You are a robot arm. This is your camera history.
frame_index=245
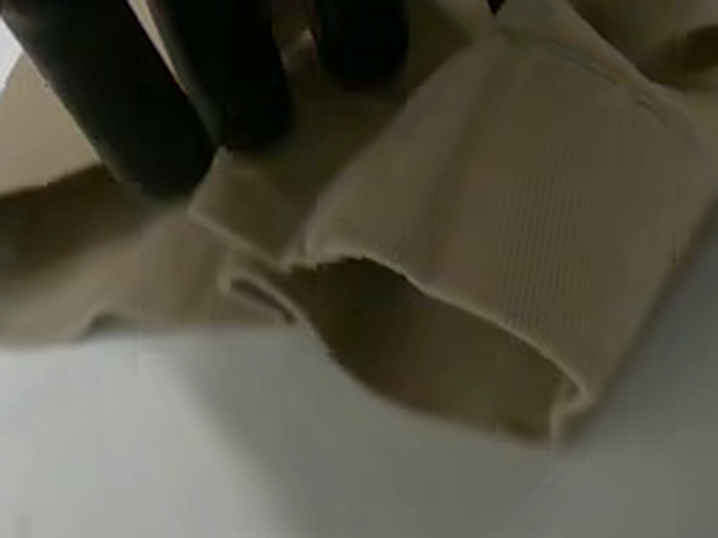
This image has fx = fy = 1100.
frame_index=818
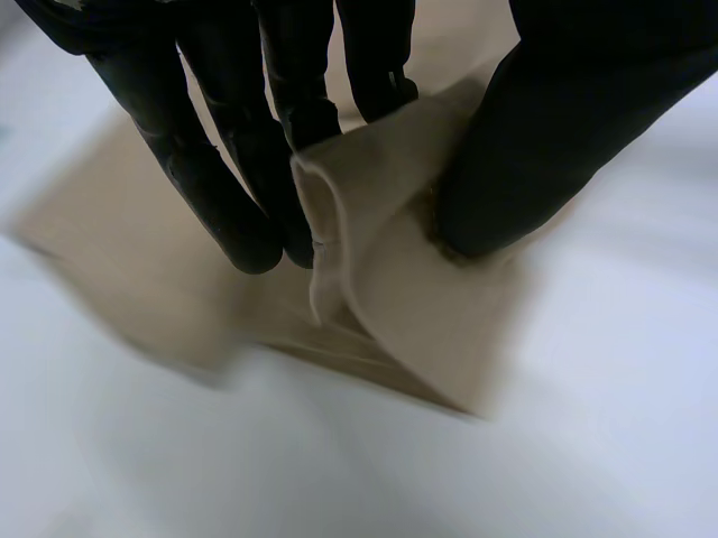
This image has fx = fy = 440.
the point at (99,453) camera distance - 0.233 m
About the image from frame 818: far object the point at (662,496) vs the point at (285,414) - the point at (285,414)
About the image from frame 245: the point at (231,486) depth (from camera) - 0.157 m
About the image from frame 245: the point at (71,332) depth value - 0.198 m
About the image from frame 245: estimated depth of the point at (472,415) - 0.139 m
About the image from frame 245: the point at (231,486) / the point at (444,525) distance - 0.037 m
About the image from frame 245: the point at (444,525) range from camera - 0.133 m
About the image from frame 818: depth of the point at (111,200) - 0.338 m
